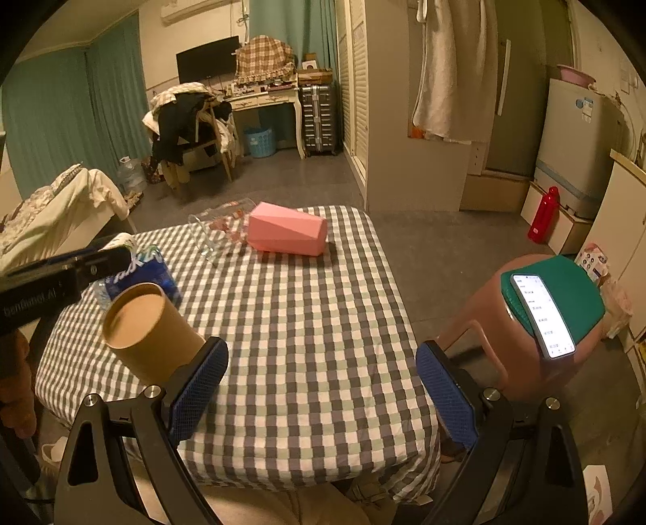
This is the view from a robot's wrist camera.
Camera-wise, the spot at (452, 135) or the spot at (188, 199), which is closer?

The spot at (452, 135)

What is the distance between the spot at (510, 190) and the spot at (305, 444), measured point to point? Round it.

183 centimeters

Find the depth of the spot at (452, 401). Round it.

7 centimeters

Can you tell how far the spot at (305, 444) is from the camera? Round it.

17 centimeters

